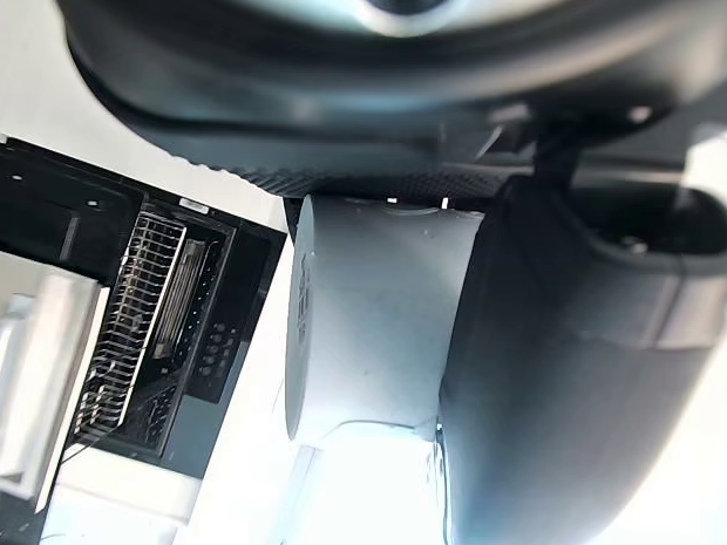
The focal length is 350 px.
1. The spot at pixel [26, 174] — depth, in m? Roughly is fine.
0.46
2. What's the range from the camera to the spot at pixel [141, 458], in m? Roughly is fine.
0.78
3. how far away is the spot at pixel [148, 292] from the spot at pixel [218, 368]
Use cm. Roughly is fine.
23
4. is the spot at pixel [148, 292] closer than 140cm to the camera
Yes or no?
Yes.
